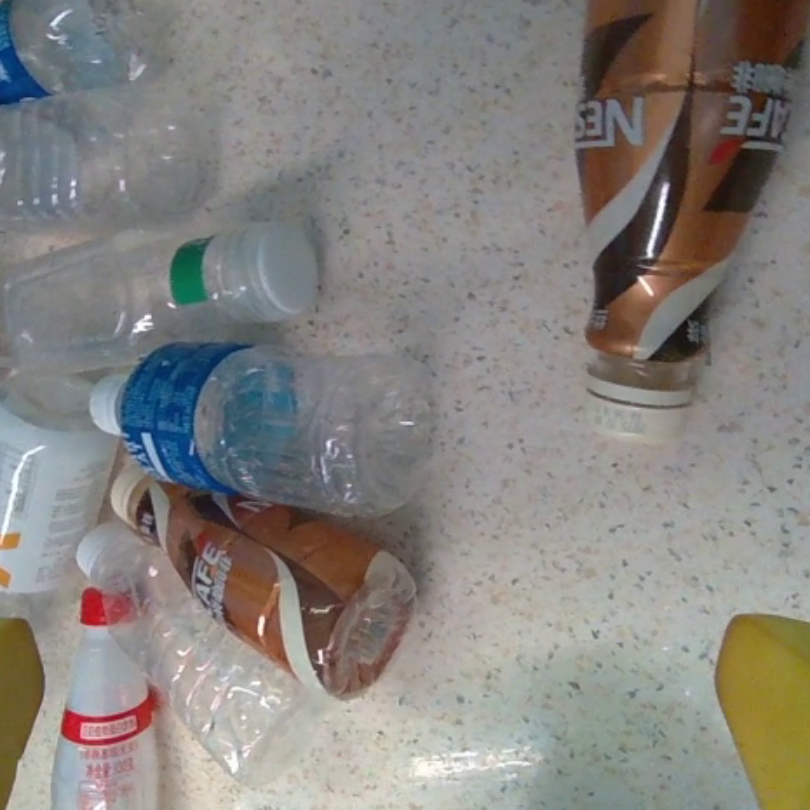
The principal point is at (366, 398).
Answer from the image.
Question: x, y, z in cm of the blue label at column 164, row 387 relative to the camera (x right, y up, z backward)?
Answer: (-8.1, 0.5, -27.5)

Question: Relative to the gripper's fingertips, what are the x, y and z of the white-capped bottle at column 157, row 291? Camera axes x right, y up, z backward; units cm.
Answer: (-9.0, 8.0, -19.6)

